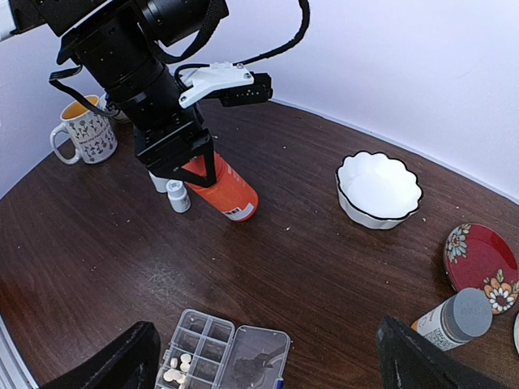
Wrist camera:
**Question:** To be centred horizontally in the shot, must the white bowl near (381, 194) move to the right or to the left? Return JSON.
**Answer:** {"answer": "left"}

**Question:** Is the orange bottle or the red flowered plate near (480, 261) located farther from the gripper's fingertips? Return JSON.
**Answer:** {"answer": "red flowered plate"}

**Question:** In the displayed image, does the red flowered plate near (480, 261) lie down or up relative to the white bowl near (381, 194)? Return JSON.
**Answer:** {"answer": "down"}

